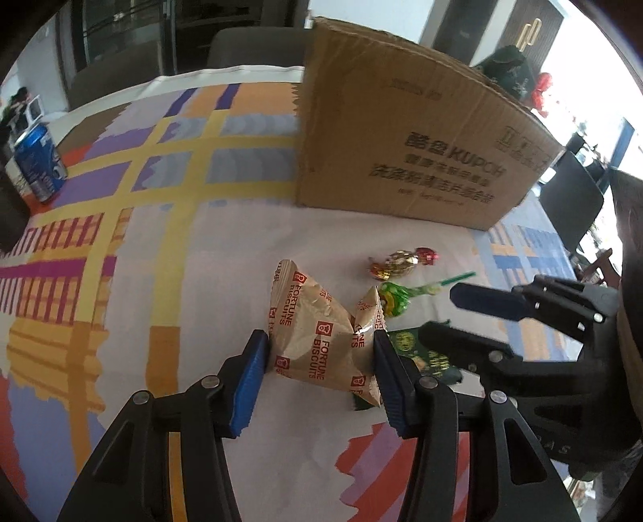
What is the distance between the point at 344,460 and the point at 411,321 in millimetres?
113

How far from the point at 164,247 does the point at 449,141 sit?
231 millimetres

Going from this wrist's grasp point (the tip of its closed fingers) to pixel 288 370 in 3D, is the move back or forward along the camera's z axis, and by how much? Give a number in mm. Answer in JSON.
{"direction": "back", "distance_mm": 25}

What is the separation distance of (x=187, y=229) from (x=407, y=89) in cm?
19.1

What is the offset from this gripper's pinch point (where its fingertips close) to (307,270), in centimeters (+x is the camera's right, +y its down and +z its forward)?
(-0.8, -3.6, 5.2)

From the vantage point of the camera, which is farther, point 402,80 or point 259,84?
point 259,84

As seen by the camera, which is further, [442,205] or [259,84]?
[259,84]

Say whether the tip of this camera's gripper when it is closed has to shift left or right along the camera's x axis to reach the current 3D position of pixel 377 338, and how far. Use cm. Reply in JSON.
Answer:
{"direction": "right", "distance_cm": 2.7}

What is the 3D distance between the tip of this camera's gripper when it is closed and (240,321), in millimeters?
58

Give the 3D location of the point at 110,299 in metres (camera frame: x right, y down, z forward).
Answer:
(-0.163, 0.021, 0.142)

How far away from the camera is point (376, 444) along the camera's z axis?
0.429 ft

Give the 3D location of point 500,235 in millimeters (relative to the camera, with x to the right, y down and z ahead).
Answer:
(234, -48, 253)

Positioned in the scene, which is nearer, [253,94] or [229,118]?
[229,118]

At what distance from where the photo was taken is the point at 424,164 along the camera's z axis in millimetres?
163

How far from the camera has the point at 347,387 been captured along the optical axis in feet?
0.34

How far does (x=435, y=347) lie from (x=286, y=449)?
0.11 metres

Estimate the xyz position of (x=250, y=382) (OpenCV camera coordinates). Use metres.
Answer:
(-0.025, 0.041, 0.083)

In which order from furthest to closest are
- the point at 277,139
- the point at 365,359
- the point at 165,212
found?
the point at 277,139 → the point at 165,212 → the point at 365,359

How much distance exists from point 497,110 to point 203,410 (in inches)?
8.82

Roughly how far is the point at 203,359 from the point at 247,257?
8.1 cm

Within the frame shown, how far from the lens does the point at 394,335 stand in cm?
16.0

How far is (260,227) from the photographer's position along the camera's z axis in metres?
0.20

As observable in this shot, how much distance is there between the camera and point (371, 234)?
0.689 feet

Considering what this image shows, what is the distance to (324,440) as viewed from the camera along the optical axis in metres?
0.13

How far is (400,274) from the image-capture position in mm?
188

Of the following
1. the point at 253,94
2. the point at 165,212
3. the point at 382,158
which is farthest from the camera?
the point at 253,94

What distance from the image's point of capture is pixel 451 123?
4.98 inches
